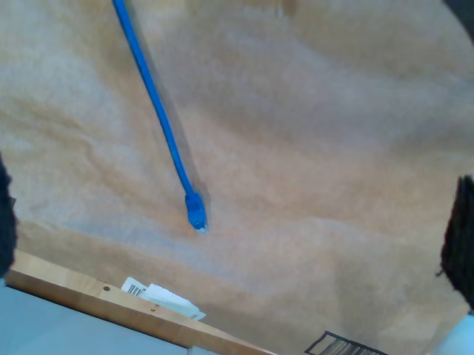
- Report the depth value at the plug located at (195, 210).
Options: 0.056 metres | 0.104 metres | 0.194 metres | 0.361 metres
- 0.361 metres
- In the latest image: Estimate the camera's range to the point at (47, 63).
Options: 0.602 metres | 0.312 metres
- 0.312 metres
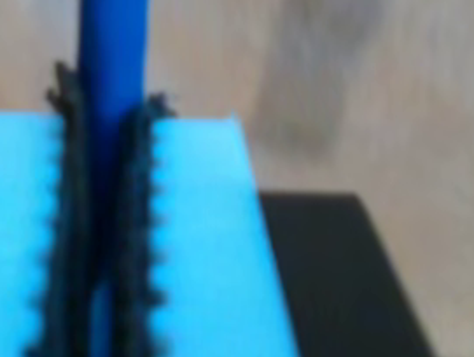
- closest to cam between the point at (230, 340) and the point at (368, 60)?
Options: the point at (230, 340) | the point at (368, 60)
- the point at (230, 340)
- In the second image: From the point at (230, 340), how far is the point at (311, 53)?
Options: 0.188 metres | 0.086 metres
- 0.086 metres
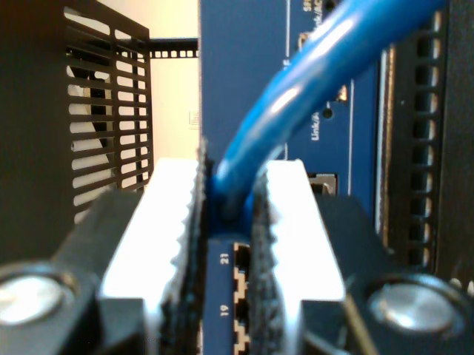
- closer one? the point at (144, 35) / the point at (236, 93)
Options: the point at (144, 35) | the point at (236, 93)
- the point at (236, 93)
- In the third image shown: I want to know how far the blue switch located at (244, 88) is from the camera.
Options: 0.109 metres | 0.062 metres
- 0.109 metres
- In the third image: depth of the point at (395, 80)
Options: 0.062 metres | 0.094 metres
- 0.094 metres
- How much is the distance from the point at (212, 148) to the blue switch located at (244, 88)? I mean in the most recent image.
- 0.016 metres
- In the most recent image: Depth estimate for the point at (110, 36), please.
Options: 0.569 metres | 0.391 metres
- 0.391 metres
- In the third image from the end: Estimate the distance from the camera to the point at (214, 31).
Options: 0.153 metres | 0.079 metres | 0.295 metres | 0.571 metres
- 0.295 metres
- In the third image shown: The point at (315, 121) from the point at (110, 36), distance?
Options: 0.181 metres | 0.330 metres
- 0.330 metres
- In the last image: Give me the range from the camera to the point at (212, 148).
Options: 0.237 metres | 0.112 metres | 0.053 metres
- 0.112 metres
